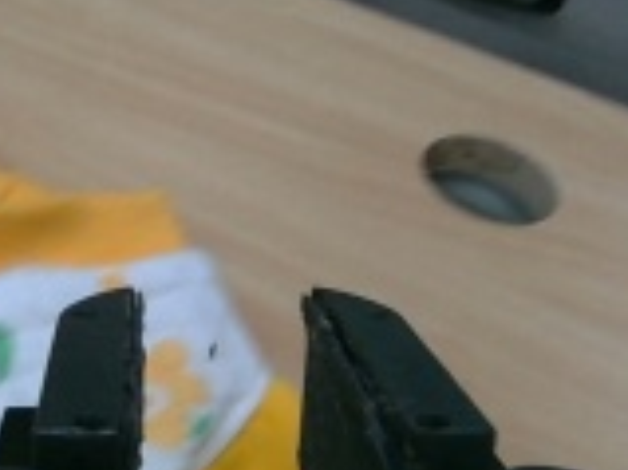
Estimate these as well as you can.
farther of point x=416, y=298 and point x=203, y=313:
point x=416, y=298
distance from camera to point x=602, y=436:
251 mm
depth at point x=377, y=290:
273 mm
